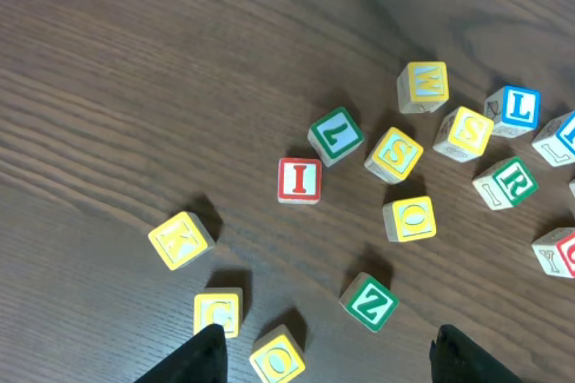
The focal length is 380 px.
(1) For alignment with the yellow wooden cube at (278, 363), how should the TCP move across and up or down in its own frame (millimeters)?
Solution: 33 mm to the left, then 137 mm down
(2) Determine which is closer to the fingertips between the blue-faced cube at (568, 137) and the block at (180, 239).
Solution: the block
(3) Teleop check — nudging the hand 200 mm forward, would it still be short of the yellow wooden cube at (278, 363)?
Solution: no
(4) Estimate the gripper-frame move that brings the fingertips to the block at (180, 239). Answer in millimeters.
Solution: 99 mm to the left, then 59 mm down, then 154 mm forward
